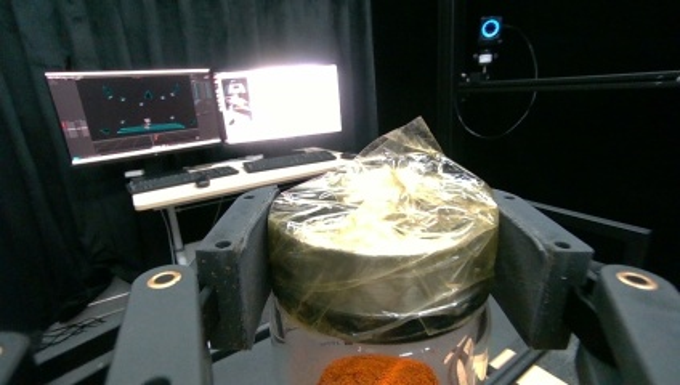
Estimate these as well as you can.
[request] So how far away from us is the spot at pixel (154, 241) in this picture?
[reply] 1.77 m
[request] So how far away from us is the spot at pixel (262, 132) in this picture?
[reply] 1.84 m
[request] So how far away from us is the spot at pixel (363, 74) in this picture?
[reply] 2.18 m
